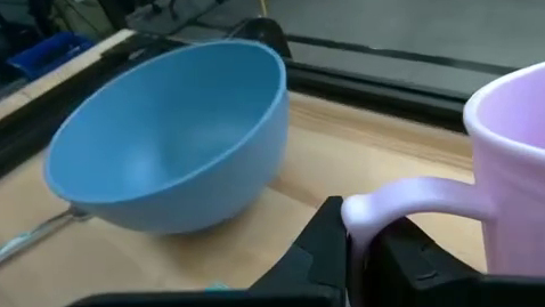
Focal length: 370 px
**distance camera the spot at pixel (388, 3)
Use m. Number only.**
2.25

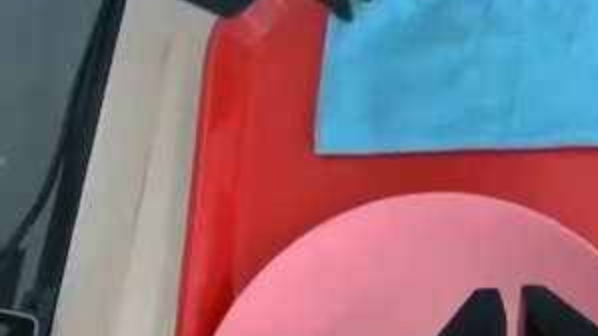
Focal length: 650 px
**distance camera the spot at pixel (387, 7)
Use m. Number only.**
0.40

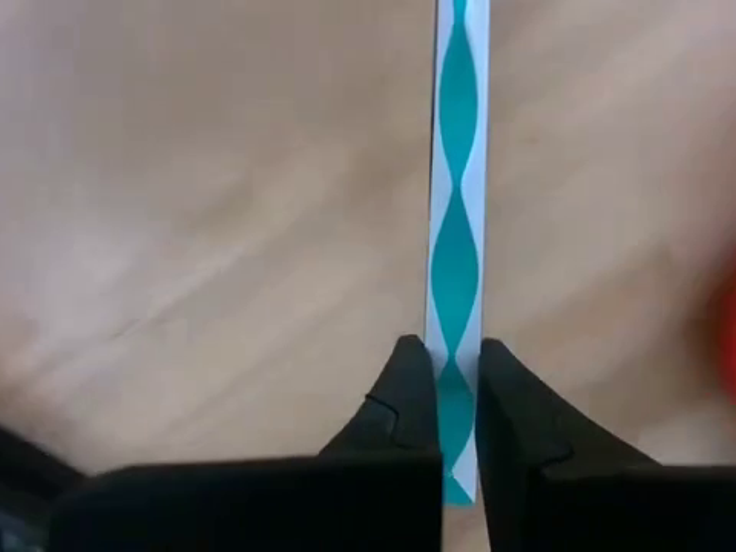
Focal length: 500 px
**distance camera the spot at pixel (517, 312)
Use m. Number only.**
0.13

